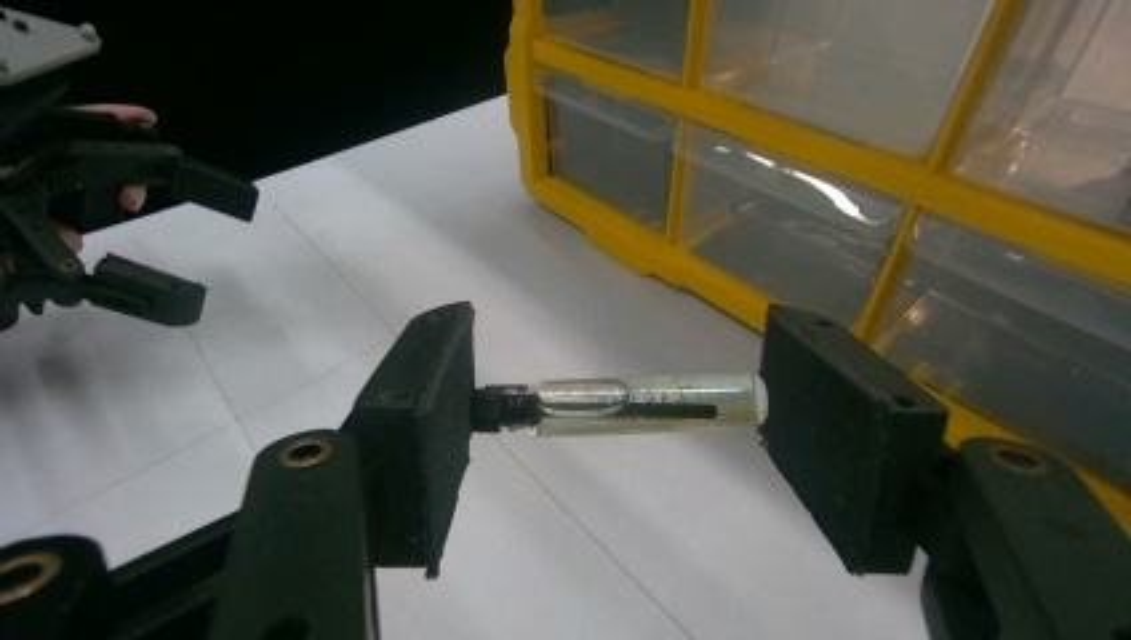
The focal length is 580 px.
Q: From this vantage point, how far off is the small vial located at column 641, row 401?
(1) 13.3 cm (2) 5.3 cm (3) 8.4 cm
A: (3)
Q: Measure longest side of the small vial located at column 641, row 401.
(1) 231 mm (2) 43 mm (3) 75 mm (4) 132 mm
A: (2)
